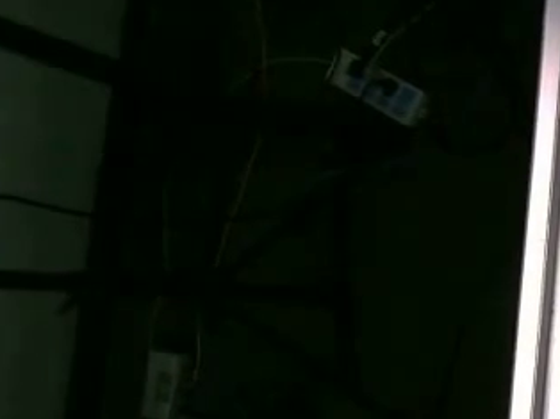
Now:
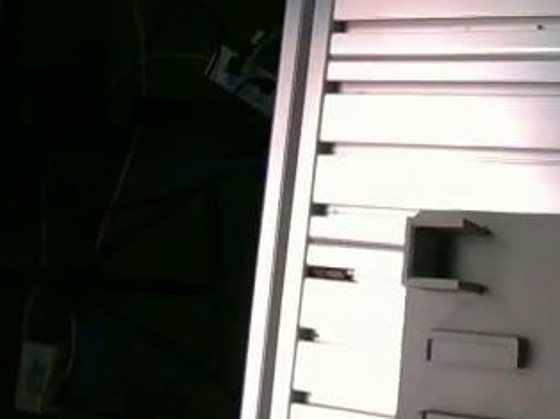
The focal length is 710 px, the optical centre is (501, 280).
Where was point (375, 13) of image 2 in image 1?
out of view
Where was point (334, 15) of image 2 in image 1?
out of view
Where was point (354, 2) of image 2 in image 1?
out of view
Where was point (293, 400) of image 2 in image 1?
out of view
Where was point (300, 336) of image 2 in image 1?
out of view
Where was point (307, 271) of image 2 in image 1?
out of view
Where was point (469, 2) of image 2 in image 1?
out of view
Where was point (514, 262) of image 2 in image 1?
out of view
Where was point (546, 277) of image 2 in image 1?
out of view
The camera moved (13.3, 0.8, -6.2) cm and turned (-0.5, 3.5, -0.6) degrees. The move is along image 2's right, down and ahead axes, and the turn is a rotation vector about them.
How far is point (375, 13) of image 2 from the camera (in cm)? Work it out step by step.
Same point in image 1: out of view, so can't triangulate
Depth by eye ~ 41.6 cm
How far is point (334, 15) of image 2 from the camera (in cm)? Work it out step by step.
Same point in image 1: out of view, so can't triangulate
Depth by eye ~ 42.2 cm
